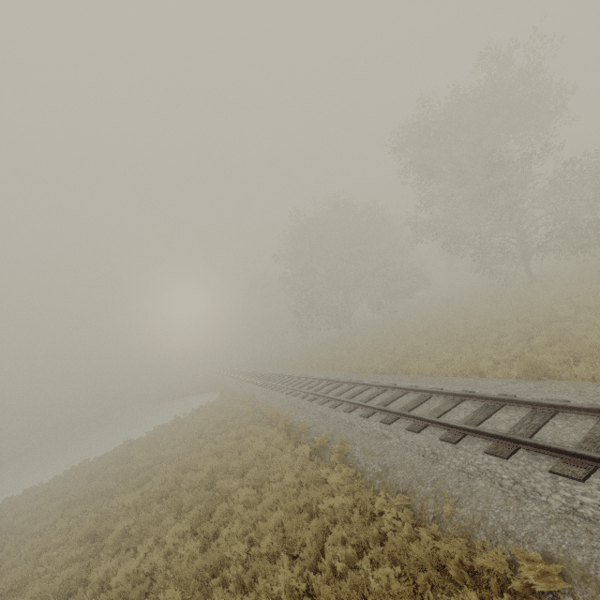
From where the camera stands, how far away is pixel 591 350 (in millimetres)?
9344

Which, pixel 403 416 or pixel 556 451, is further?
pixel 403 416

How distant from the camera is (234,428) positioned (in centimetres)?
1606

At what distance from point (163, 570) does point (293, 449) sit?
5151 millimetres

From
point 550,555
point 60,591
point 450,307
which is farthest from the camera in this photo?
point 450,307

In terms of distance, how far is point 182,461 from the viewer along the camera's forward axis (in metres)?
14.3

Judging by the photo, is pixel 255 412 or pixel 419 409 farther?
pixel 255 412

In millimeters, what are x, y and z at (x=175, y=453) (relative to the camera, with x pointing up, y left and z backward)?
(-8011, 6492, -15680)

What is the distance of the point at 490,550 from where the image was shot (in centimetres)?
429

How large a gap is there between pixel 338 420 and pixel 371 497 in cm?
492

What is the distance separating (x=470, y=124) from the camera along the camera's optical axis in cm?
2295

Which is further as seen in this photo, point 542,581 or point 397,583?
point 397,583

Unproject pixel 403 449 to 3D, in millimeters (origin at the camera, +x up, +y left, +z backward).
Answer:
(-3951, -2737, -7926)

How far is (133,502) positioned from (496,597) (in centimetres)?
1262

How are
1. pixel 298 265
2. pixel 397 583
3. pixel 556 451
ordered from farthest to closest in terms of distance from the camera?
pixel 298 265 → pixel 556 451 → pixel 397 583

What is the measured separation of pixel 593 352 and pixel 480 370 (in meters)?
3.31

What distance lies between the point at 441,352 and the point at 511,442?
9.86 m

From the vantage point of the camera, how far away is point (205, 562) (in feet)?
21.7

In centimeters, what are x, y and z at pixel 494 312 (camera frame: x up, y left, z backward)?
(-79, -1210, -1866)
